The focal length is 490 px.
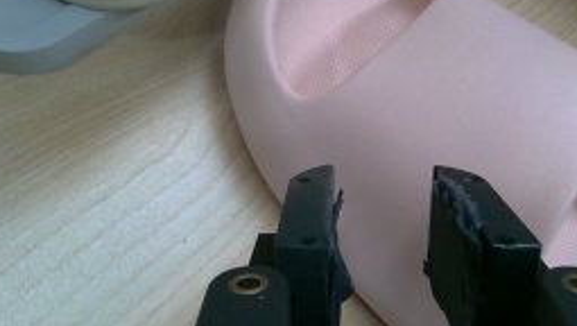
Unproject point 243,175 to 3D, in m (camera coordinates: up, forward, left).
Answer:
(-0.005, 0.181, 0.016)

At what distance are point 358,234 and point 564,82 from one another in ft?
0.249

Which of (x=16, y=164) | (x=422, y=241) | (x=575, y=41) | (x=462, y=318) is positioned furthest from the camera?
(x=575, y=41)

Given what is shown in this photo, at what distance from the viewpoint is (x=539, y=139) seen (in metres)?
0.129

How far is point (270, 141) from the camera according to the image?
6.54 inches

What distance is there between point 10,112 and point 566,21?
0.290 m

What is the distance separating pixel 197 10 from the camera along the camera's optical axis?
0.678ft

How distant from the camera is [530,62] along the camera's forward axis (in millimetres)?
145

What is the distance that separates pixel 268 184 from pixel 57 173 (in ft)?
0.219

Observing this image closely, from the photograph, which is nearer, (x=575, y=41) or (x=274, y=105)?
(x=274, y=105)

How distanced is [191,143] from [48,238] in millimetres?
55

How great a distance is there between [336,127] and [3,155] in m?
0.103

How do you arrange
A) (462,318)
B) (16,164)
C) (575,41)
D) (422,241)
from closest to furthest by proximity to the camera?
(462,318) → (422,241) → (16,164) → (575,41)

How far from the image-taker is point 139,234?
16.1cm

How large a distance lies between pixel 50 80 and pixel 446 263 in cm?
14.6

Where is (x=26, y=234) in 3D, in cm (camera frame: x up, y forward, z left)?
(-2.1, 15.2, 7.7)

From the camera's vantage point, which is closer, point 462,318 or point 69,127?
point 462,318

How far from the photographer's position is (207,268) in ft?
0.533

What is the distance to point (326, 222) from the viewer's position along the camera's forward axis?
0.082 m

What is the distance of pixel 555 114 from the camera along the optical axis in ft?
0.432

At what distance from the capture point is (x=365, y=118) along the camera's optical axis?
149mm

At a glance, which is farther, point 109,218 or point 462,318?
point 109,218

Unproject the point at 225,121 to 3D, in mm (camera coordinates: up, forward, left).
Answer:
(15, 188, 23)
